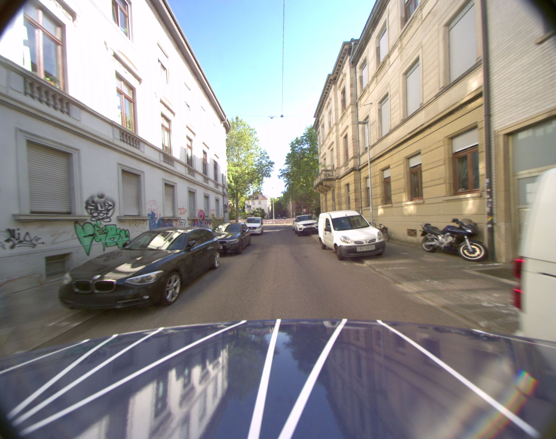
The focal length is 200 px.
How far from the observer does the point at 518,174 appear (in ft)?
15.9

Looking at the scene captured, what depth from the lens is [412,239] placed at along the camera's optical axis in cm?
858

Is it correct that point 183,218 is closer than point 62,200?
No

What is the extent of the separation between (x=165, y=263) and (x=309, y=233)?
16566 millimetres

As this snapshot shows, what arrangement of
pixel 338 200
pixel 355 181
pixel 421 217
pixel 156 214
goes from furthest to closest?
pixel 338 200
pixel 355 181
pixel 156 214
pixel 421 217

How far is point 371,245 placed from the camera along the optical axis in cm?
641

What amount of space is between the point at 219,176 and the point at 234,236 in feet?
41.3

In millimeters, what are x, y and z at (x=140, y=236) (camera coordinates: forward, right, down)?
(8431, -5983, 621)

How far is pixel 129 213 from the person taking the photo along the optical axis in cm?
808

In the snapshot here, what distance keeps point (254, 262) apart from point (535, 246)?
7.21m

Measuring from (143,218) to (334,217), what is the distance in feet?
27.2

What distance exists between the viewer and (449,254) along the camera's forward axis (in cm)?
606

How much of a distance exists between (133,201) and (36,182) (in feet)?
10.9

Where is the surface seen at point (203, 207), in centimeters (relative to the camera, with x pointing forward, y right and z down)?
(1542, -598, -111)

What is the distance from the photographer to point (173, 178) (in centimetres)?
1126

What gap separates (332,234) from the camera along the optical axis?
24.3 feet

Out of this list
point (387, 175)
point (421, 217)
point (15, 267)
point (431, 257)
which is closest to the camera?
point (15, 267)

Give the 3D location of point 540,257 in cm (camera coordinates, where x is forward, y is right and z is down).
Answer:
(130, 173, 24)

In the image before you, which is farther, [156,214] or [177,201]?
[177,201]

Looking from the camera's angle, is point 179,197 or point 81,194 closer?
point 81,194

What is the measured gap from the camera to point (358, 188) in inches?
554

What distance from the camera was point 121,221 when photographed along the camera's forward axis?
7.28 m

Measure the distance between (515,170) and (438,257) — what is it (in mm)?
3102
